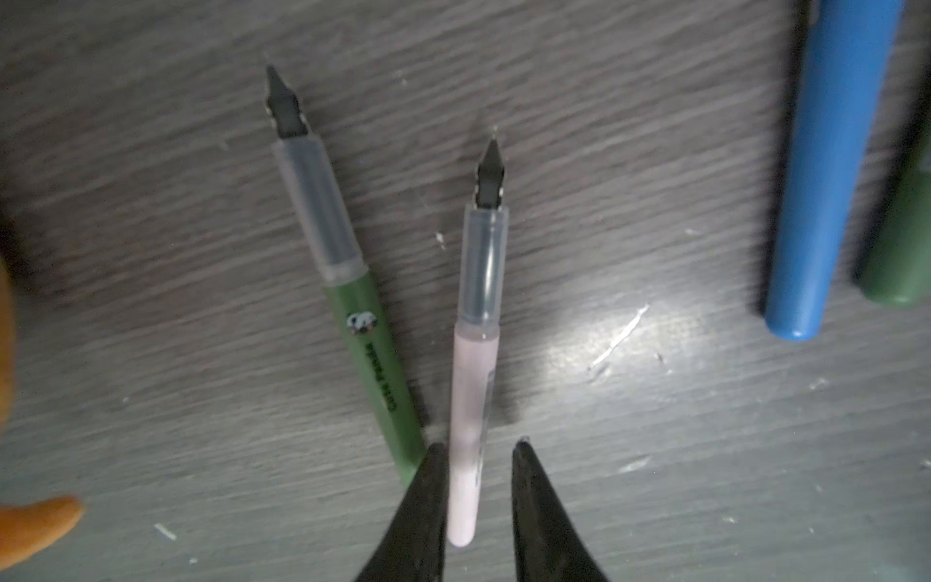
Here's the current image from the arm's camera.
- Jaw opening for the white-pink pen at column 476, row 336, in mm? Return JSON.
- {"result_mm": 11}
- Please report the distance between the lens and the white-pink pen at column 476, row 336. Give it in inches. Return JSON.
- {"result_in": 3.2}
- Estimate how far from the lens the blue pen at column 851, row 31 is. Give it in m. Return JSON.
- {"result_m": 0.059}
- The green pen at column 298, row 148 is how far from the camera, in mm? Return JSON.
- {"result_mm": 69}
